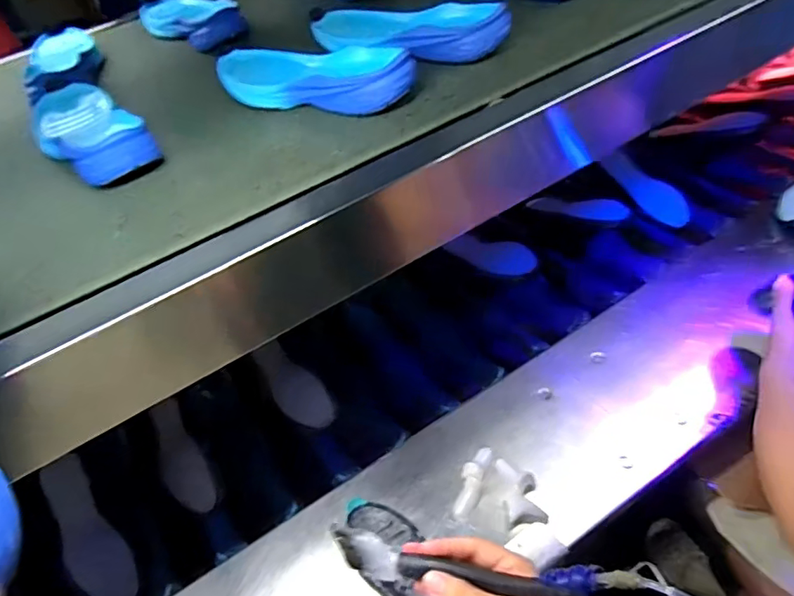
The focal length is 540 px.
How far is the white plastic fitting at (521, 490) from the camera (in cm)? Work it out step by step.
Edges: (499, 458), (514, 529)
Actual size ≈ 8.9 cm
Size in the image = √((514 - 499)² + (529 - 458)²) = 73 px
Distance from the camera = focal length · actual size / size in the image = 540 · 8.9 / 73 = 65.8 cm
